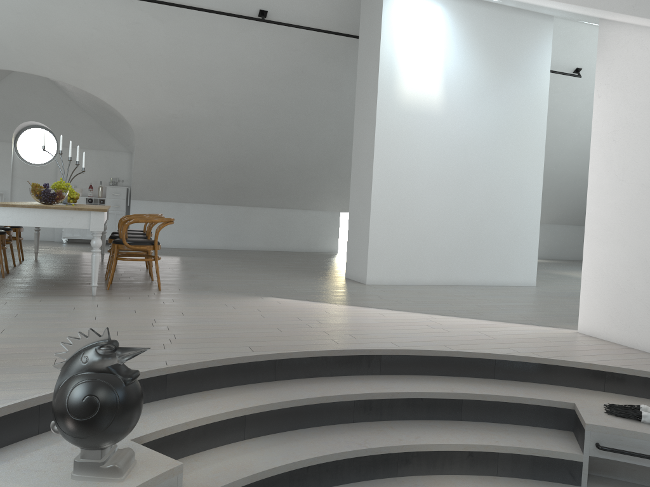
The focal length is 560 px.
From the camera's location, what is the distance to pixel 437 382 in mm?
3624

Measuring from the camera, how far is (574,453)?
305cm

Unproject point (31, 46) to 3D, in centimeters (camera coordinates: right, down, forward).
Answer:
(-405, -249, 777)

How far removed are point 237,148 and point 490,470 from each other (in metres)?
7.99

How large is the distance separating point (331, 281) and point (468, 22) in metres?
3.88

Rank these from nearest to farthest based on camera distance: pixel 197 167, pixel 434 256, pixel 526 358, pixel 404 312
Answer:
pixel 526 358
pixel 404 312
pixel 434 256
pixel 197 167

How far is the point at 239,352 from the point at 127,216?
4480 mm

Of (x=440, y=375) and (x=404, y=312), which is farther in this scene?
(x=404, y=312)

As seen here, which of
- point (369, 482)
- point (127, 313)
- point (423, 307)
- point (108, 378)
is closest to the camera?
point (108, 378)

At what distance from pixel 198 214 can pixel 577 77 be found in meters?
7.58

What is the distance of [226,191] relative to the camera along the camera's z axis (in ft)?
36.7

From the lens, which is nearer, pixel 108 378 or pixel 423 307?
pixel 108 378

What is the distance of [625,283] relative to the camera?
429 centimetres

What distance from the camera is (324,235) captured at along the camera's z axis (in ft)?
40.4

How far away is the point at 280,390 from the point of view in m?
3.29

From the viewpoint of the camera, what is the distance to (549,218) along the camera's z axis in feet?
46.6

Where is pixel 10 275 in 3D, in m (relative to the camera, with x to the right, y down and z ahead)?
(-3.42, 0.53, 6.12)

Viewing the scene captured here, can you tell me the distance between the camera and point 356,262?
7.43 meters

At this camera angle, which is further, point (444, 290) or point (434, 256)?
point (434, 256)

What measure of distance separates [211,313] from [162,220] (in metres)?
1.45

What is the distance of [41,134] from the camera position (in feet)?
138

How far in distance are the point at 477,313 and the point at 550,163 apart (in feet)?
26.0

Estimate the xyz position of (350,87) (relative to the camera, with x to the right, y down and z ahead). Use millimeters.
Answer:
(428, -2315, 9373)
